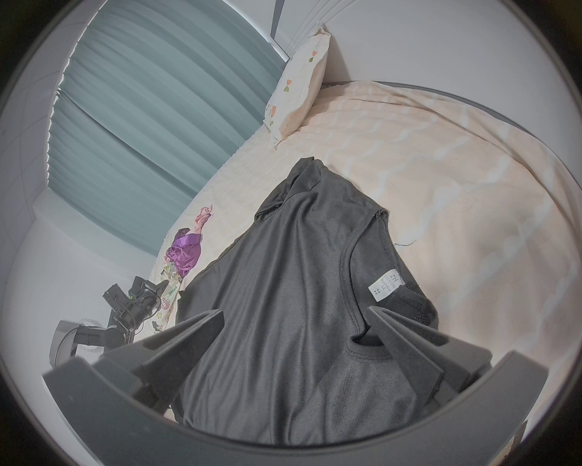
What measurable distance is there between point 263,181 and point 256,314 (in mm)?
344

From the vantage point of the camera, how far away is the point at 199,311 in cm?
32.2

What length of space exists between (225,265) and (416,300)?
0.337m

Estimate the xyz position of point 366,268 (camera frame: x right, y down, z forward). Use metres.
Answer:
(0.080, 0.037, 0.155)

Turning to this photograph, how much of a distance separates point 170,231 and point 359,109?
179.7cm

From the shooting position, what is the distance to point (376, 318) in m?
0.077

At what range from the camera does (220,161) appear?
1420 millimetres

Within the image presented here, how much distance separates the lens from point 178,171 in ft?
4.523

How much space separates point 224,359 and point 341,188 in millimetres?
331

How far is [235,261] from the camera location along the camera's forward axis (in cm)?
30.5

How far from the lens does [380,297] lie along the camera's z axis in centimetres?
12.6

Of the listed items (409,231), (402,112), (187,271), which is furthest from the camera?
(187,271)

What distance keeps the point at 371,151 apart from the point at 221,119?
1462 mm

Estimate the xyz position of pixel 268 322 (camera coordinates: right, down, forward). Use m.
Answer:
(-0.030, 0.120, 0.194)

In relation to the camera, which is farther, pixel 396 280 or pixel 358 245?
pixel 358 245

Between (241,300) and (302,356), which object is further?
(241,300)

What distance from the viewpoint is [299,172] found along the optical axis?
0.974 feet

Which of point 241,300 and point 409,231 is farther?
point 241,300

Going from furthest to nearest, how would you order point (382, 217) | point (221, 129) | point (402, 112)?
1. point (221, 129)
2. point (402, 112)
3. point (382, 217)

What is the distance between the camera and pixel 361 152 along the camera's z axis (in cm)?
24.0

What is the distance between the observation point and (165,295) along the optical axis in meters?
0.465

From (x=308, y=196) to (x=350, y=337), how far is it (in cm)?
20.4

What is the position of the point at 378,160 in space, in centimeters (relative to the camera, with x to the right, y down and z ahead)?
(13.4, -10.9, 20.7)
